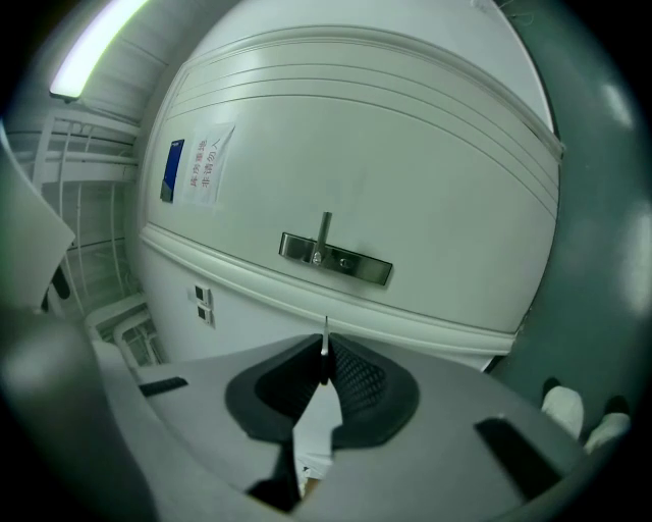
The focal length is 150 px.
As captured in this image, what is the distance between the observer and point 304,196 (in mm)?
410

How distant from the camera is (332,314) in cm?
46.4

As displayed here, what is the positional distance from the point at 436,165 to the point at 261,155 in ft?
1.671

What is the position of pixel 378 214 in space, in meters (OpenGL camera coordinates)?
(0.138, 0.120, -0.392)

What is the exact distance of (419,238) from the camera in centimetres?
38.9

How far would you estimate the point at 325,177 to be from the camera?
0.390m

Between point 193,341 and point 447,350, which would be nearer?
point 447,350

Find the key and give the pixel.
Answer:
[326,342]

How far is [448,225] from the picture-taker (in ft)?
1.203

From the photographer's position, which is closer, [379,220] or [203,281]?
[379,220]

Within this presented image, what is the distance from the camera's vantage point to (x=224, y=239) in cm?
47.9

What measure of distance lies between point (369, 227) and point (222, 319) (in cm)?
68.9

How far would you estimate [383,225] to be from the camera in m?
0.397

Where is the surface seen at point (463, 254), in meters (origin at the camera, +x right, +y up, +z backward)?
(0.410, 0.015, -0.376)

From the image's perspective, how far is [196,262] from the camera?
0.505 meters

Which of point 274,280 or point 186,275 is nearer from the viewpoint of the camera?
point 274,280

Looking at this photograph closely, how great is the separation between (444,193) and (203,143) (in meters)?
0.838

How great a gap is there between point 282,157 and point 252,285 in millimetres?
415
